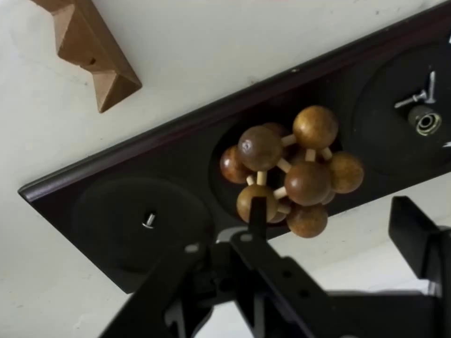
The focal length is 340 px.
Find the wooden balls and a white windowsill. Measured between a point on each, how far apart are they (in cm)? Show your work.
Wooden balls: pixel (307, 183), depth ≈ 16.9 cm
White windowsill: pixel (190, 51), depth ≈ 18.4 cm
Gap in the image plane ≈ 9.3 cm
Depth gap = 18.4 - 16.9 = 1.5 cm
Straight-line distance = sqrt(gap in the image plane^2 + depth gap^2) = sqrt(9.3^2 + 1.5^2) = 9.4 cm
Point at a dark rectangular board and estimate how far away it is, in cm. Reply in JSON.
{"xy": [153, 155], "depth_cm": 20.4}
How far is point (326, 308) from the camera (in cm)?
8.0
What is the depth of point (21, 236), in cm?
23.8
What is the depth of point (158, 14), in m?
0.172
